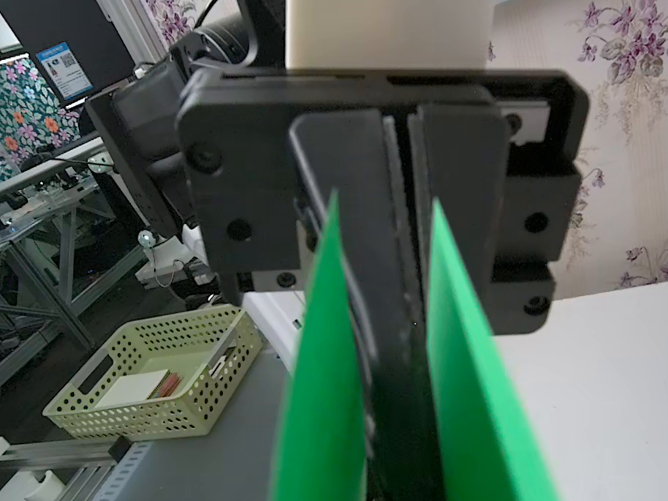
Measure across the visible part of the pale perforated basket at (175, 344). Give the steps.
True size ≈ 32.2 cm
Opposite edges: (55, 398), (250, 363)
Size in pixels = sqrt((250 - 55)^2 + (398 - 363)^2) = 198 px
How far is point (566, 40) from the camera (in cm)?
57.7
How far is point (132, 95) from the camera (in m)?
0.34
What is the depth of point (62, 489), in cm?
74.0
